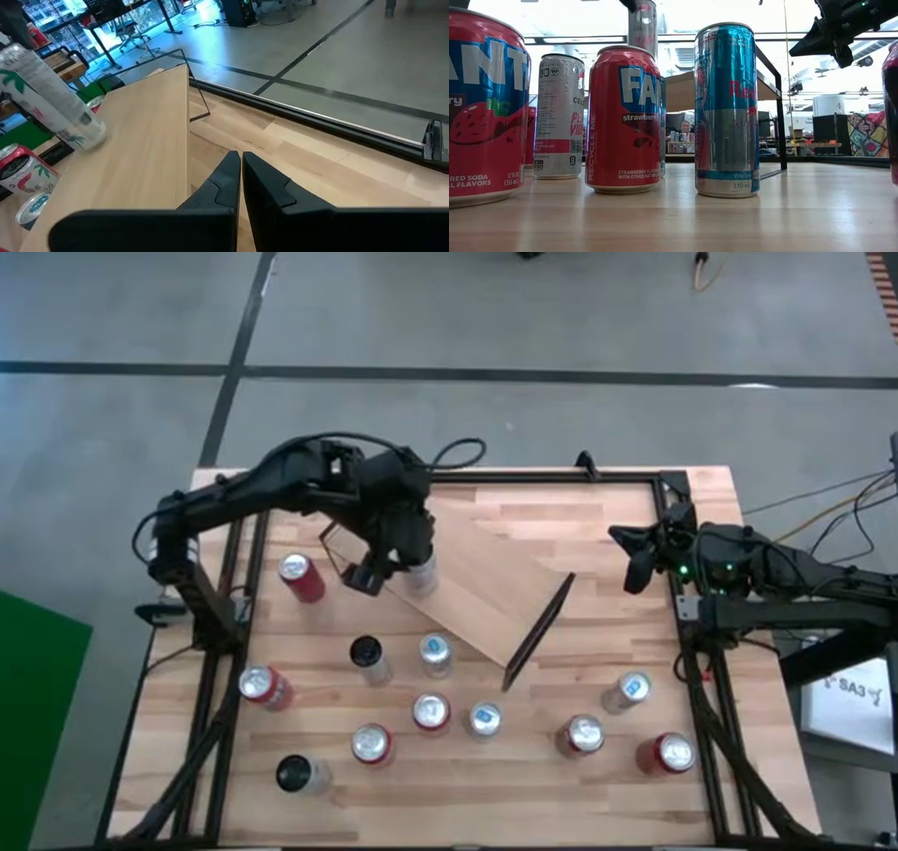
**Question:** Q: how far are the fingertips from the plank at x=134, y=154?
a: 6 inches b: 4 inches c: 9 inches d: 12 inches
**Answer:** c

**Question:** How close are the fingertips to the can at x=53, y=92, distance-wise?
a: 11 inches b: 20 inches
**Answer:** a

